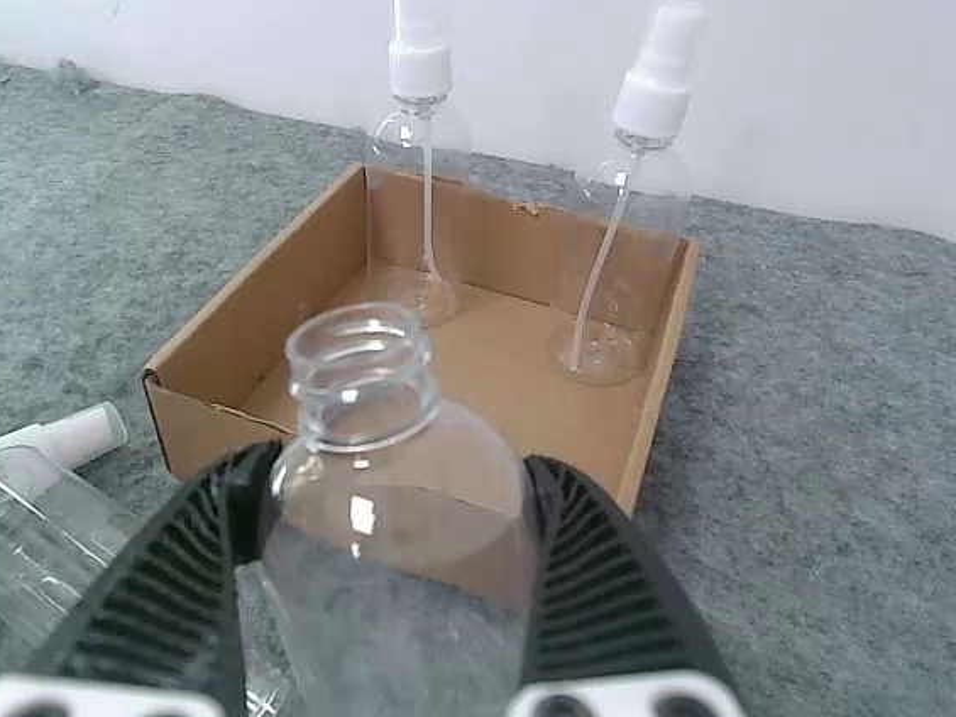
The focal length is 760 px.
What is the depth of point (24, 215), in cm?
40.1
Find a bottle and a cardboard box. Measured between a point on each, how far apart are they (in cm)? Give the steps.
Bottle: at (635, 193), depth: about 26.3 cm
Cardboard box: at (217, 379), depth: about 27.0 cm
Difference across the image: about 15.9 cm
Depth difference = 27.0 - 26.3 = 0.7 cm
Distance = sqrt(difference across the image^2 + depth difference^2) = sqrt(15.9^2 + 0.7^2) = 15.9 cm
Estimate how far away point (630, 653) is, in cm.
8.5
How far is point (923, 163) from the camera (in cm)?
38.1
